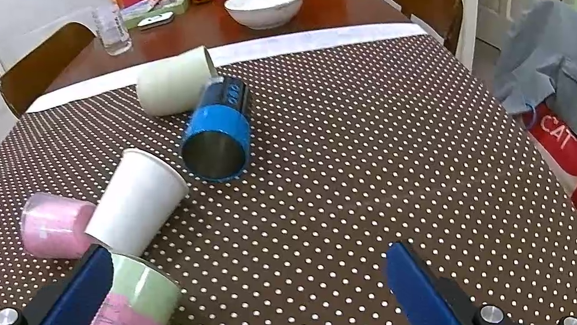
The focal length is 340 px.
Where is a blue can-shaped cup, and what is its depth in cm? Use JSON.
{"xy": [214, 151], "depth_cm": 32.6}
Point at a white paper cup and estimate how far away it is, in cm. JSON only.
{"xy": [144, 190], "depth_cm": 28.2}
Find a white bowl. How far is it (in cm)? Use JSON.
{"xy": [253, 15], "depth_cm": 62.3}
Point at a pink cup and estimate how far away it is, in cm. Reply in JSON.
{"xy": [53, 221], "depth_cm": 27.4}
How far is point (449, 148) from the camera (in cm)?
30.8
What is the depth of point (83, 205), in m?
0.289
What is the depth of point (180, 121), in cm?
45.3
